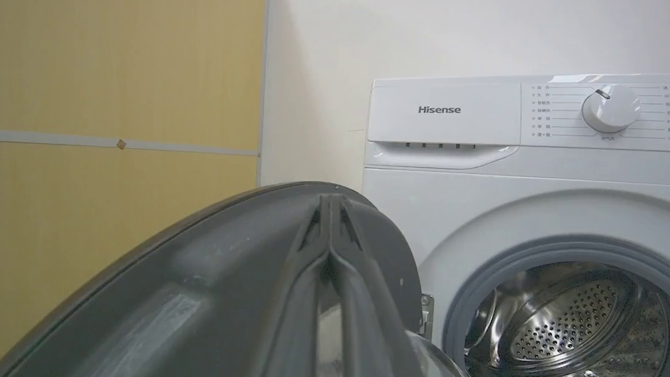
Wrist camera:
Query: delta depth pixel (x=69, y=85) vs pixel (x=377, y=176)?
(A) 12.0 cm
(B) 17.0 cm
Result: A
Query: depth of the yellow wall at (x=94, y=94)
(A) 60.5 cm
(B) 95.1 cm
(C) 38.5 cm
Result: A
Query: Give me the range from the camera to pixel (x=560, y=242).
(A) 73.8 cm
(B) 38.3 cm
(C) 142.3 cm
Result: B
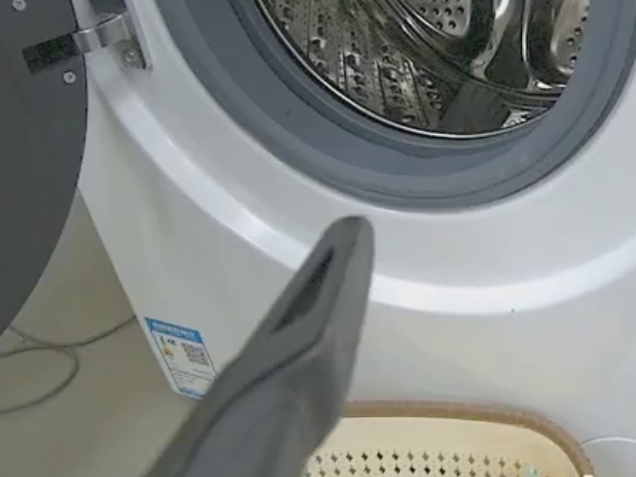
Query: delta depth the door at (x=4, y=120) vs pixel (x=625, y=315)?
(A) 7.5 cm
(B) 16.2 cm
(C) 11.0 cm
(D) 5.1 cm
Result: A
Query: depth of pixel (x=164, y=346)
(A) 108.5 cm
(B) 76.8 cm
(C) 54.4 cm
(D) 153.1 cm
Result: B
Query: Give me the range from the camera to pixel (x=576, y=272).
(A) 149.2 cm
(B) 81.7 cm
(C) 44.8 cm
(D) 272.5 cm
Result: C
